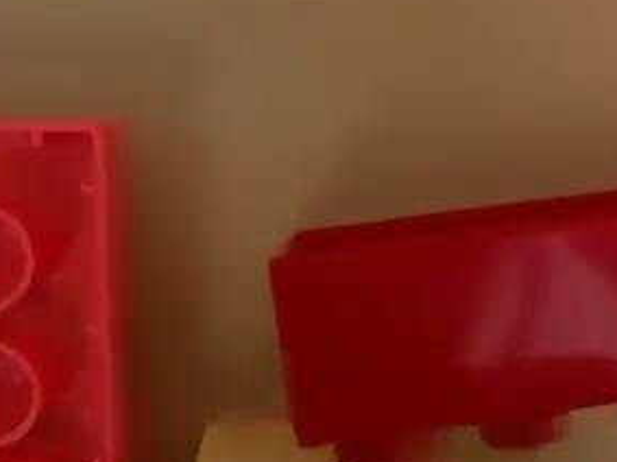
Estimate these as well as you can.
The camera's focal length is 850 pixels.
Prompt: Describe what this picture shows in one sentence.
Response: A close-up, slightly blurry view of two red plastic toy bricks, one cut off at the left edge and one tilted on its side at the right, with part of a pale-yellow object at the bottom, against a plain tan-brown background.

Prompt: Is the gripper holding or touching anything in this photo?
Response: No gripper fingers are clearly visible, so it can't be said whether anything is being held or touched.

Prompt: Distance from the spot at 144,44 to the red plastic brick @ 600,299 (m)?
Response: 0.067 metres

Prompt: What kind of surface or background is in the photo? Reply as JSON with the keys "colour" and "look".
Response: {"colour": "tan-brown", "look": "plain and smooth"}

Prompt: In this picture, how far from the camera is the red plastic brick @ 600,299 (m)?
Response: 0.085 metres

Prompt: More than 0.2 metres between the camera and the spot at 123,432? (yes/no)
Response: no

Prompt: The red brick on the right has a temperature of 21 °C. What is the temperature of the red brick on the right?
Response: 21 °C

